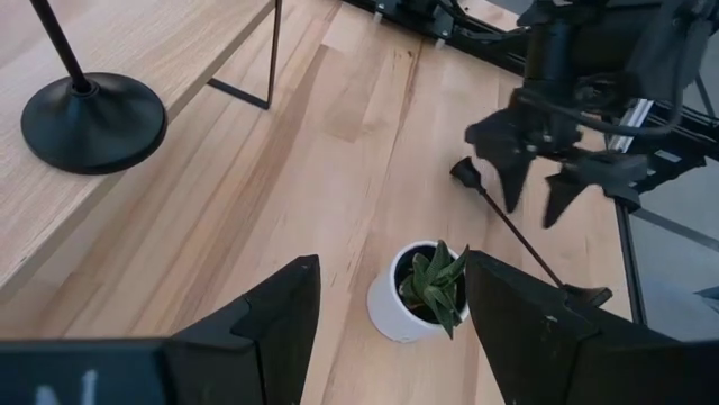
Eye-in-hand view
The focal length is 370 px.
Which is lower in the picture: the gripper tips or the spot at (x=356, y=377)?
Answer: the spot at (x=356, y=377)
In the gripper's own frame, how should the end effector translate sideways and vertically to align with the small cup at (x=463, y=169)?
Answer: right 11.3 centimetres, down 5.5 centimetres
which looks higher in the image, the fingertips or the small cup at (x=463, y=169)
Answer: the small cup at (x=463, y=169)
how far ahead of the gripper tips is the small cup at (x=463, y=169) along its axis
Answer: 34.1 centimetres
